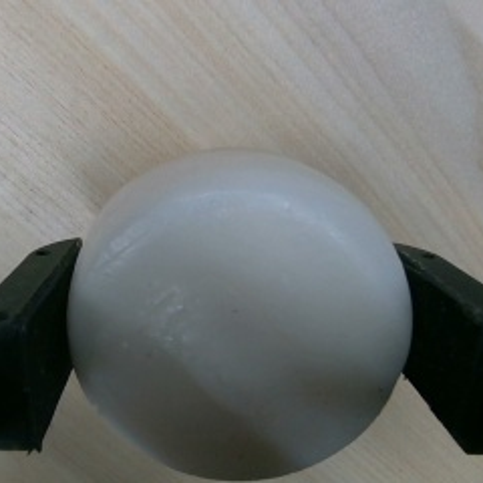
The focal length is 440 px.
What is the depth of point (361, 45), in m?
0.12
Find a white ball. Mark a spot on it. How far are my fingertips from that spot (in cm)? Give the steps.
Where the fingertips would meet: at (225, 266), depth ≈ 11.2 cm
White ball: at (240, 323), depth ≈ 7.3 cm
Forward = object depth - fingertip depth = 7.3 - 11.2 = -3.9 cm
Right of the fingertips ≈ -0.1 cm
Down from the fingertips ≈ 0.7 cm
Distance = sqrt(forward^2 + right^2 + down^2) = sqrt((-3.9)^2 + (-0.1)^2 + 0.7^2) = 4.0 cm
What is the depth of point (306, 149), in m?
0.12
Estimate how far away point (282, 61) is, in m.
0.12
